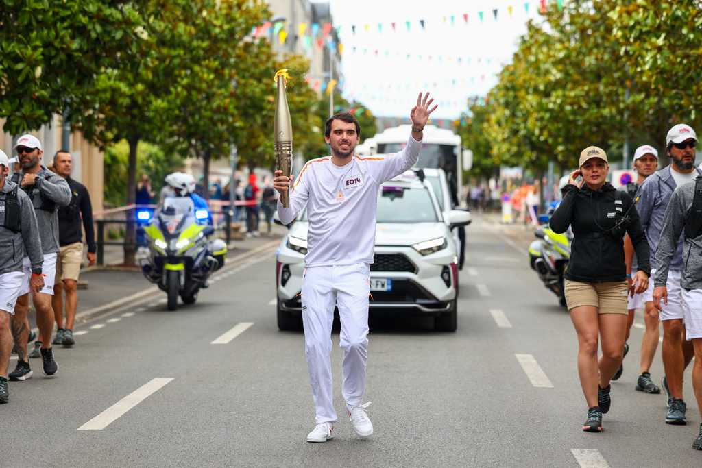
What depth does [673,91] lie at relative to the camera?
1709 centimetres

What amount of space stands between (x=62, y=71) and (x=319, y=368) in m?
8.47

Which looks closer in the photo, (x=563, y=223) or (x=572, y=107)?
(x=563, y=223)

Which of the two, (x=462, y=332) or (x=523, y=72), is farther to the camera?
(x=523, y=72)

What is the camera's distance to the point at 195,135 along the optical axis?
28.0 metres

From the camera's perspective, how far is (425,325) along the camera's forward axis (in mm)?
13836

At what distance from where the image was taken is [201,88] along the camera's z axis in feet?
86.0

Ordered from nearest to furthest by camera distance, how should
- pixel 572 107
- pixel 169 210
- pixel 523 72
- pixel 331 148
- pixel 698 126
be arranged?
1. pixel 331 148
2. pixel 169 210
3. pixel 698 126
4. pixel 572 107
5. pixel 523 72

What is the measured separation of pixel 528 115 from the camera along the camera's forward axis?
3816cm

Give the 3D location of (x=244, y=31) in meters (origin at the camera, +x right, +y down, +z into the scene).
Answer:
(-2.58, -4.91, 29.16)

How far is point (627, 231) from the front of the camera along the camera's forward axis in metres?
7.65

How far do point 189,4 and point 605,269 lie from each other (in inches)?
637

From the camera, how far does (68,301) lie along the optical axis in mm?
11625

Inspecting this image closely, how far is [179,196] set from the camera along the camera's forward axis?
52.5 ft

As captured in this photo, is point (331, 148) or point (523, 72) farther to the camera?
point (523, 72)

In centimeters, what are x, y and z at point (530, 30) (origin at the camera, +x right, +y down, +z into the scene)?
(505, -571, 3381)

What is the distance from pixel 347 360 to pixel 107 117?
49.5 ft

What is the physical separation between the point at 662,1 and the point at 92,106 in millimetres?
7960

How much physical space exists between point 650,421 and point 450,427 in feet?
4.60

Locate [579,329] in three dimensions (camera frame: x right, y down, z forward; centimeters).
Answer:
(142, 59, 747)

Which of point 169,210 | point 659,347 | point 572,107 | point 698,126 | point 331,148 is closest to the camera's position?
point 331,148

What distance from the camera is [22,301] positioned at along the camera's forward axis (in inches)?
379

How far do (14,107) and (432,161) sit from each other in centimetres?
1636
